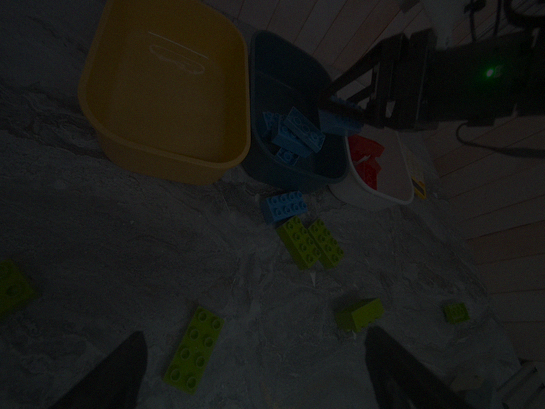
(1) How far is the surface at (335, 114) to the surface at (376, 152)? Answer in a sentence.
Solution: Measured point to point, the surface at (335, 114) and the surface at (376, 152) are 0.219 m apart.
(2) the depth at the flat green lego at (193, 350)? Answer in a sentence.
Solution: The distance between the lens and the flat green lego at (193, 350) is 0.206 m.
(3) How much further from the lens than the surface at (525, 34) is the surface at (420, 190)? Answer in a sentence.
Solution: The surface at (420, 190) is farther from the camera than the surface at (525, 34) by 0.388 m.
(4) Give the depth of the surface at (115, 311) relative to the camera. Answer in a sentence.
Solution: The surface at (115, 311) lies at roughly 0.194 m from the camera.
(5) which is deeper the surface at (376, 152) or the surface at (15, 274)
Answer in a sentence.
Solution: Seen from the camera, of the surface at (376, 152) and the surface at (15, 274) the further one is the surface at (376, 152).
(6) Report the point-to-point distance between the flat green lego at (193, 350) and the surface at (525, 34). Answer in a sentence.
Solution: The actual distance between the flat green lego at (193, 350) and the surface at (525, 34) is close to 0.348 m.
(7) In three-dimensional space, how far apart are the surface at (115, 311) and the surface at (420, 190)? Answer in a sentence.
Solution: The 3D distance between the surface at (115, 311) and the surface at (420, 190) comes to 0.626 m.
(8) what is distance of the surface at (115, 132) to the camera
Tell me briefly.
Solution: The depth at the surface at (115, 132) is 0.249 m.
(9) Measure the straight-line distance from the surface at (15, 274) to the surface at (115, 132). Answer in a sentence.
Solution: In the real scene, the surface at (15, 274) and the surface at (115, 132) are separated by 0.156 m, point to point.
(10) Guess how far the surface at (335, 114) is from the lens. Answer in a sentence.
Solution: The surface at (335, 114) appears at a camera distance of 0.265 m.
